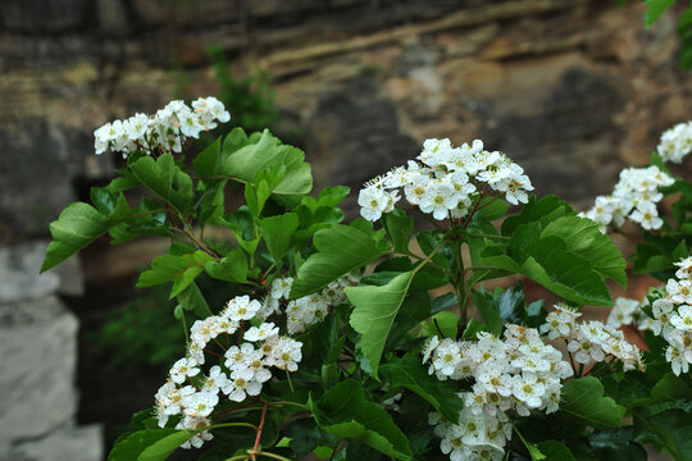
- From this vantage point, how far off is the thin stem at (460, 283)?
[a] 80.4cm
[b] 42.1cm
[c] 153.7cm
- [b]
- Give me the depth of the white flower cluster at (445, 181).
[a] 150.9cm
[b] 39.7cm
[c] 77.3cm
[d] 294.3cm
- [b]
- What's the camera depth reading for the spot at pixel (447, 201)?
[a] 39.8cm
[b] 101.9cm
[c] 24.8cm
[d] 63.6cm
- [a]
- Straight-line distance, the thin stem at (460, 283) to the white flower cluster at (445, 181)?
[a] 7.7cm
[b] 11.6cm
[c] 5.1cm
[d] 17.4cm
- [c]
